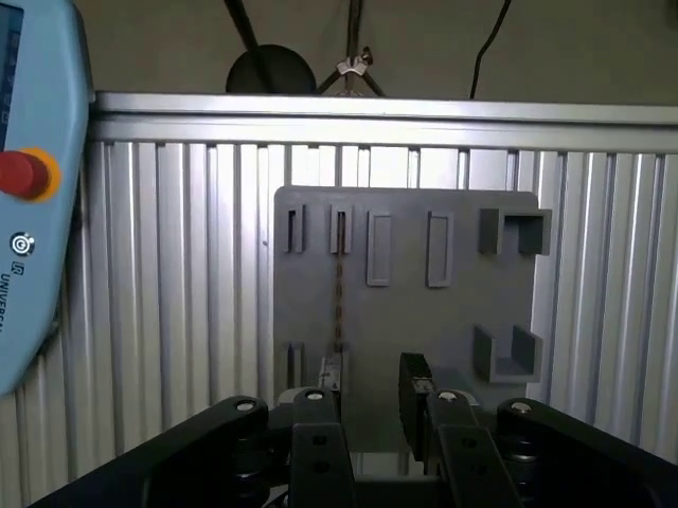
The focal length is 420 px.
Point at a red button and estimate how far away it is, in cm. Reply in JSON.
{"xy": [24, 174], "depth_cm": 26.8}
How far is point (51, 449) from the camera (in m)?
0.346
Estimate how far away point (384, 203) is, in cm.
32.1
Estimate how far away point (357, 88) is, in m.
0.861
